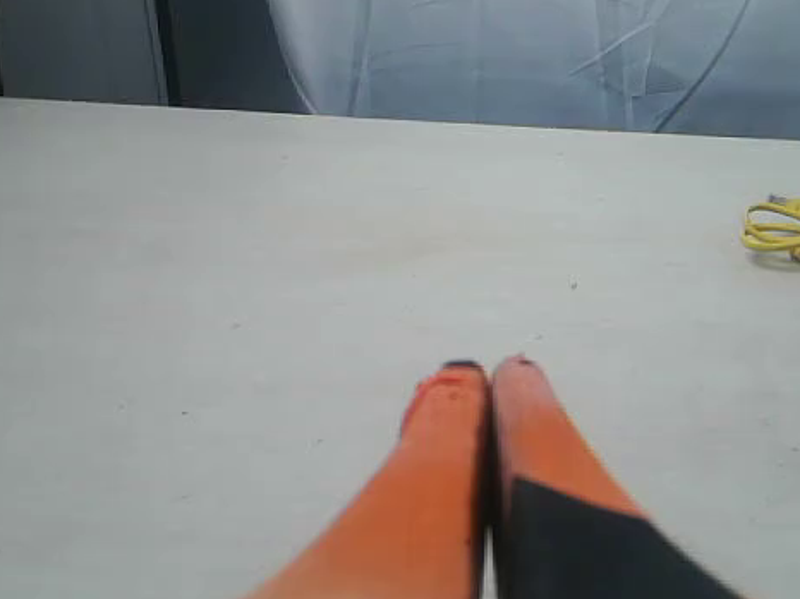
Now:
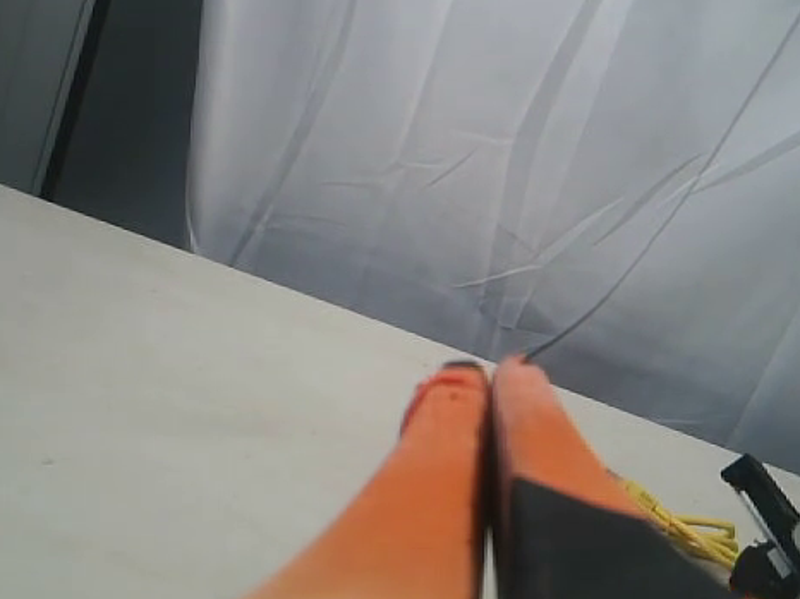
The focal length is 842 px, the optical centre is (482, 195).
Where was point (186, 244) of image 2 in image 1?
[302, 108]
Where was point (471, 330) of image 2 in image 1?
[600, 109]
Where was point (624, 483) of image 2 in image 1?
[792, 203]
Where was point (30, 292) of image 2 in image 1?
[176, 190]
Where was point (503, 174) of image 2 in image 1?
out of view
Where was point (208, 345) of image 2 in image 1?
[349, 192]
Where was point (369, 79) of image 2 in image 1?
out of view
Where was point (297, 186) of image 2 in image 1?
[385, 19]
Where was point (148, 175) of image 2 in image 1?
[253, 60]
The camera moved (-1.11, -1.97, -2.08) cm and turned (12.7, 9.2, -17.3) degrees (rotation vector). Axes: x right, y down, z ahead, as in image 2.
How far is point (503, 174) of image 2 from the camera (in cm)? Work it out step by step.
Same point in image 1: out of view, so can't triangulate
Depth ≈ 76.2 cm
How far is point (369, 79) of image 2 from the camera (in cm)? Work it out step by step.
Same point in image 1: out of view, so can't triangulate
Depth ≈ 73.5 cm
